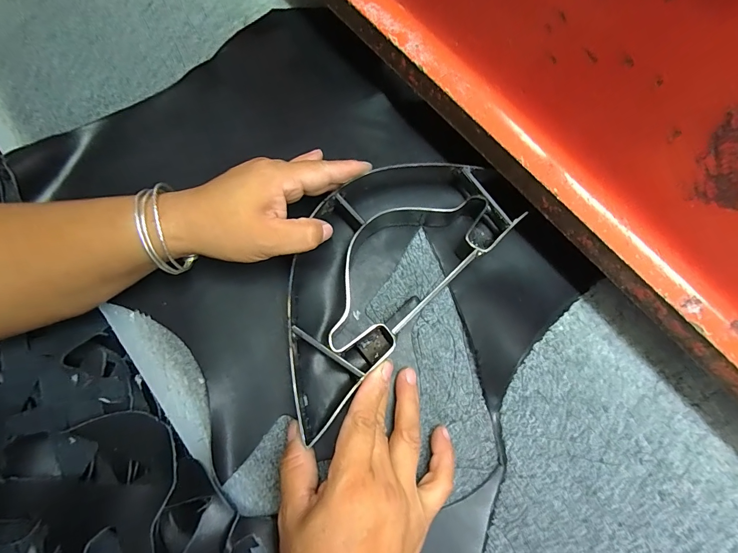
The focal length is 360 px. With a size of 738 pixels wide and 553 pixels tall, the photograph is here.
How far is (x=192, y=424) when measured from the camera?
0.264m

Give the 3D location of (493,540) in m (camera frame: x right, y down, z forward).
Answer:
(0.086, 0.181, 0.249)

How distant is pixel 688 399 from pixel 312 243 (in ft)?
1.025

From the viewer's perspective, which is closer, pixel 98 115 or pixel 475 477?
pixel 475 477

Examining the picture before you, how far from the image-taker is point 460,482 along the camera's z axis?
25.9 cm

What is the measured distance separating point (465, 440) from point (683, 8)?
0.894 ft

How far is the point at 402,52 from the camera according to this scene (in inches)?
11.38

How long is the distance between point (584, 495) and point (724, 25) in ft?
0.931

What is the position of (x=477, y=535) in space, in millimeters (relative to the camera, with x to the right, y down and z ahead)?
(75, 178, 248)

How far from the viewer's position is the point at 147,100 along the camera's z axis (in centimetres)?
34.3

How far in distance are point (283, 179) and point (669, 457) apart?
1.138 feet

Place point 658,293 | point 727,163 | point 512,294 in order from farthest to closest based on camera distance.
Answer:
point 512,294 → point 658,293 → point 727,163

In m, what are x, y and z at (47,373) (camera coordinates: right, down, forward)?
(-0.238, 0.072, 0.269)

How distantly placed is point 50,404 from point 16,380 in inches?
1.57

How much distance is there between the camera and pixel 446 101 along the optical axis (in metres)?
0.283

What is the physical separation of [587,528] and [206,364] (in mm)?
298

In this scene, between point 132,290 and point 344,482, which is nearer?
point 344,482

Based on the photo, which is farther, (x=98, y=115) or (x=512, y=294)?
(x=98, y=115)

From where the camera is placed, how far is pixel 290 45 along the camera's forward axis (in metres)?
0.370

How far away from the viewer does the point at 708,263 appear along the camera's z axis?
0.220 metres

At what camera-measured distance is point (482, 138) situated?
0.276m

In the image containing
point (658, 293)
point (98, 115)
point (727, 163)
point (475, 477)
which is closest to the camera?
point (727, 163)

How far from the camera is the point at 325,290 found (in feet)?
0.948
